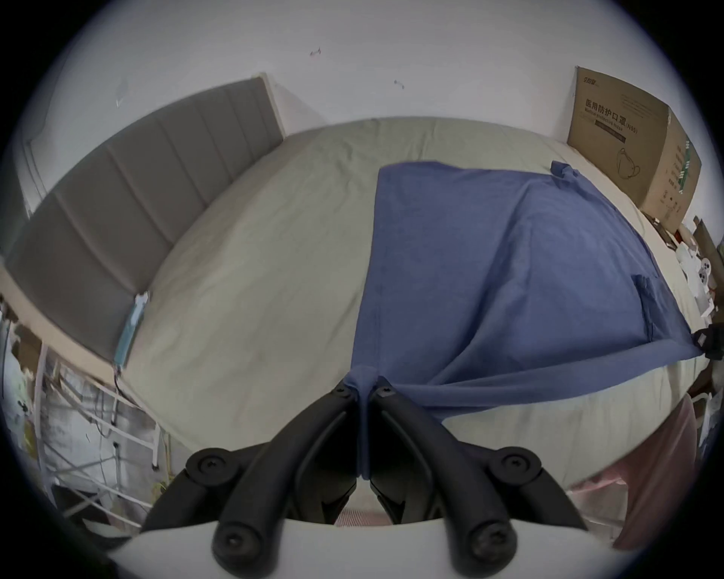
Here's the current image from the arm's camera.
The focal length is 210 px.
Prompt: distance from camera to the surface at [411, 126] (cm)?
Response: It's 60.7 cm away.

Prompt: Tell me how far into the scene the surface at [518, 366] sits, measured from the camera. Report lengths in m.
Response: Somewhere near 0.143 m.

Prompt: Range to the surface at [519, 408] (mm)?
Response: 126 mm.

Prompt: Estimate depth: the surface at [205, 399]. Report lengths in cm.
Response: Approximately 16.8 cm.

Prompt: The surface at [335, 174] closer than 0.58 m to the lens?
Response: Yes.

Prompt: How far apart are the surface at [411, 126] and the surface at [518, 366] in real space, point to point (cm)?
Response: Just about 80.0 cm.

